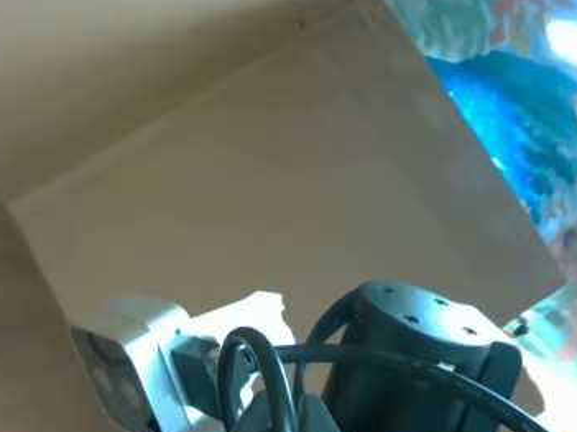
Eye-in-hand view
> point [96, 212] further from lens than point [556, 304]
Return a boolean.
false
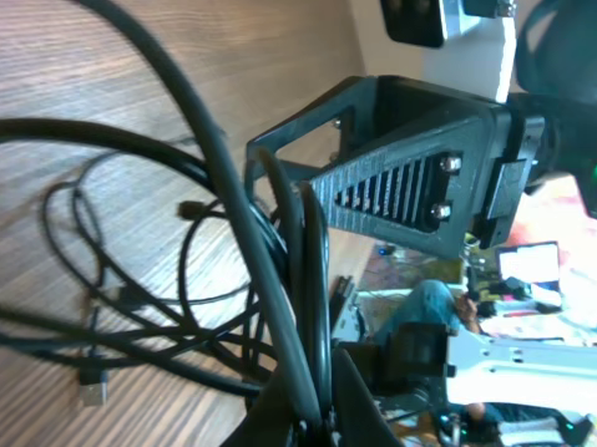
> point [595, 283] further from lens than point [581, 159]
Return a boolean.
true
